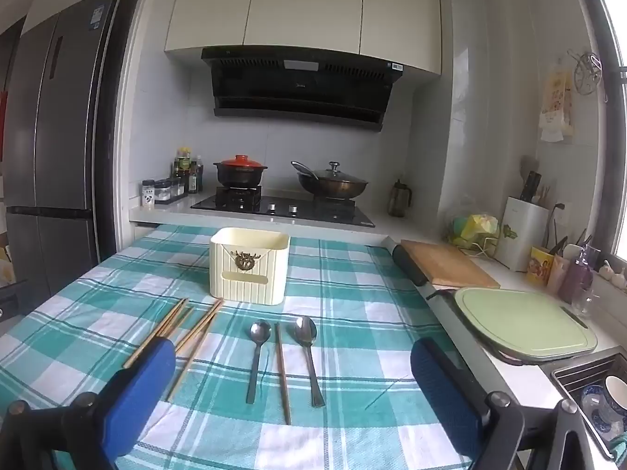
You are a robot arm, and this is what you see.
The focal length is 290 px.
Any idea how far the chopstick near (173, 312) is from the stove near (251, 201) in cm? Just the number.
Answer:
80.6
Does the cream utensil holder near (248, 262) measure less than 30 cm from side to side?
Answer:
Yep.
What is the true 3D distance from the green board near (530, 327) to the cream utensil holder near (248, 262) in cm? Just the number.
Answer:
60.8
